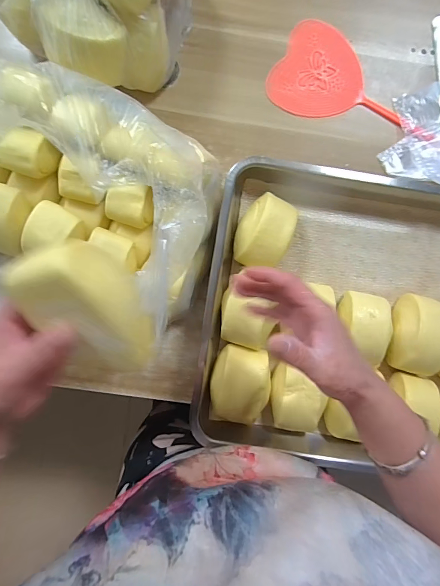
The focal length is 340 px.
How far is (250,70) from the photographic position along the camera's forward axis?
51.5 centimetres

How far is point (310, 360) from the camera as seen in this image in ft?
0.861

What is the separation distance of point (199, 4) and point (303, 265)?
430mm

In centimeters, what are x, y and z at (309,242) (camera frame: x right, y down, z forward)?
(13.2, -7.4, 48.9)

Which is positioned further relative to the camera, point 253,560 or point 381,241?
point 381,241

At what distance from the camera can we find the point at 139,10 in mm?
410

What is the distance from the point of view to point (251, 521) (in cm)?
22.6

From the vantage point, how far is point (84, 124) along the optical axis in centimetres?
41.0

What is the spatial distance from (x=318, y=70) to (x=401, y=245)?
11.79 inches

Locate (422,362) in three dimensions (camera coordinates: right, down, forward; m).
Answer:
(0.272, 0.093, 0.450)

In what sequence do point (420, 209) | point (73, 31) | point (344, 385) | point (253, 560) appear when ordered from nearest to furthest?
point (253, 560), point (344, 385), point (73, 31), point (420, 209)

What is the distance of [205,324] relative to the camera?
0.453m

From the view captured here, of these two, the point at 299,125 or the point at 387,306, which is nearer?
the point at 387,306

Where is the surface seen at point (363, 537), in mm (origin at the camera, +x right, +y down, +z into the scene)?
(90, 152, 214)

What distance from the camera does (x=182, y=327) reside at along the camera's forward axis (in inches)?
20.97

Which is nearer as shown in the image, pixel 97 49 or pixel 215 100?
pixel 97 49

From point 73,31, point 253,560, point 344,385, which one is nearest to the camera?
point 253,560

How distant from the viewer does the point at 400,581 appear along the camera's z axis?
0.195m

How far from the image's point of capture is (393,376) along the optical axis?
48.3 centimetres

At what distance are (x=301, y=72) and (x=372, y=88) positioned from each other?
0.120 metres

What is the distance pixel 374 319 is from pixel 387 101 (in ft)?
1.150

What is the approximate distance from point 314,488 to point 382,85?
581 millimetres

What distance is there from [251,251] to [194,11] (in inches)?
15.20
